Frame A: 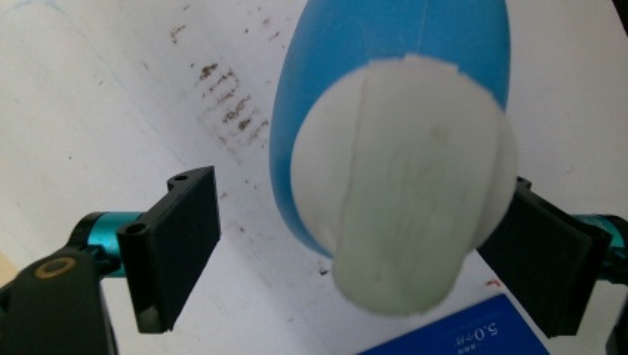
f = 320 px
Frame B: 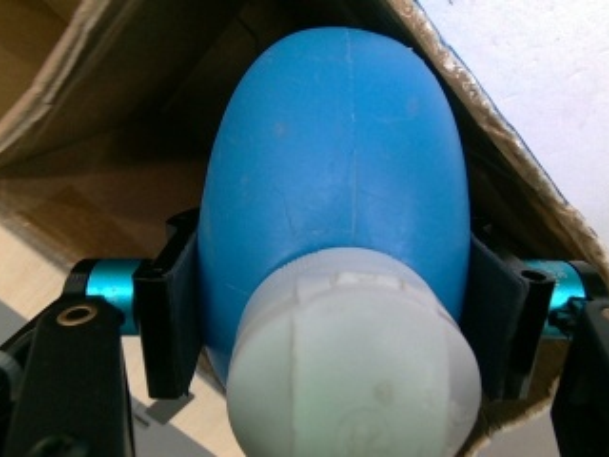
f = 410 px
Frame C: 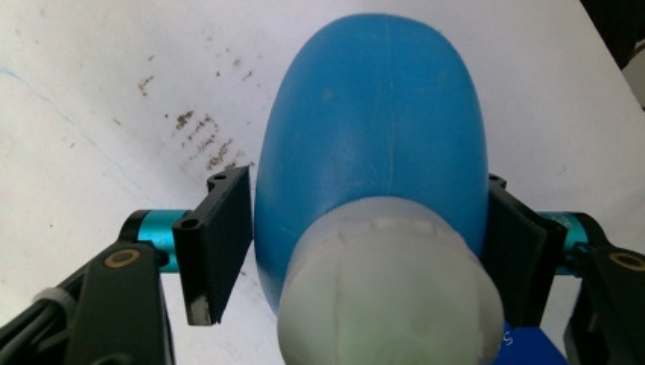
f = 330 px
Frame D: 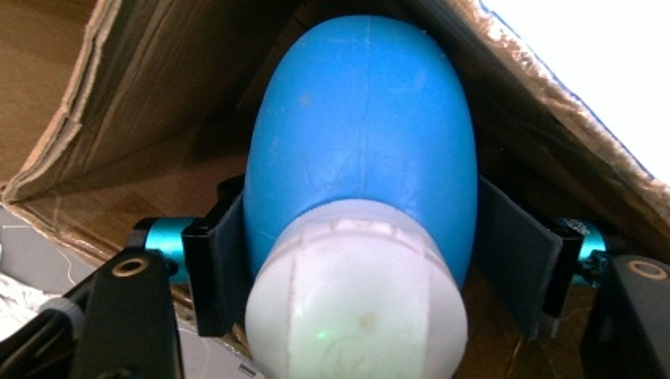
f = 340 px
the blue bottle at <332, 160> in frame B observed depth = 0.080m.
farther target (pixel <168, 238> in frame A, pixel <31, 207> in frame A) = Pixel <31, 207> in frame A.
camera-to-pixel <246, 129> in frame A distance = 0.241m.
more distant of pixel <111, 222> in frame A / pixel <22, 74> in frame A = Pixel <22, 74> in frame A.
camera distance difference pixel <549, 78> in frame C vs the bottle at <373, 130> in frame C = 0.138m.
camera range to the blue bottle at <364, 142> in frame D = 0.073m.
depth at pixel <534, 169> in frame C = 0.233m.
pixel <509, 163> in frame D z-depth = 0.190m.
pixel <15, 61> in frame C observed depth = 0.221m.
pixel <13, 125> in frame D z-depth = 0.097m.
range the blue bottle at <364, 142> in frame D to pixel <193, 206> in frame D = 0.078m.
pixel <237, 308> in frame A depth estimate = 0.285m.
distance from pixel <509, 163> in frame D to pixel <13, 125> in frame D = 0.210m.
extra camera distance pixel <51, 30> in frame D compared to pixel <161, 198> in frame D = 0.035m.
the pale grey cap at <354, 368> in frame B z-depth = 0.055m.
